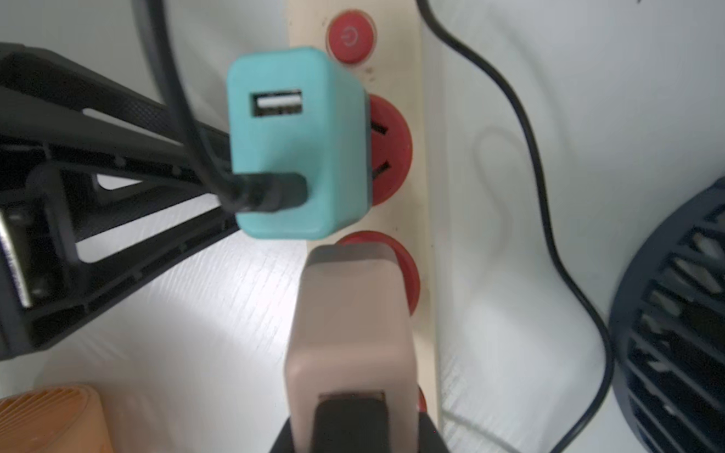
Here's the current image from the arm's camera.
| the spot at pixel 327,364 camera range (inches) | 2.8 |
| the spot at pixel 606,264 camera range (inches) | 5.8 |
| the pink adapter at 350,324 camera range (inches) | 3.0 |
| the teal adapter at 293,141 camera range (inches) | 3.1 |
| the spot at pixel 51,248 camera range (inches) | 3.8 |
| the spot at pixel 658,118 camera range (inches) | 5.4 |
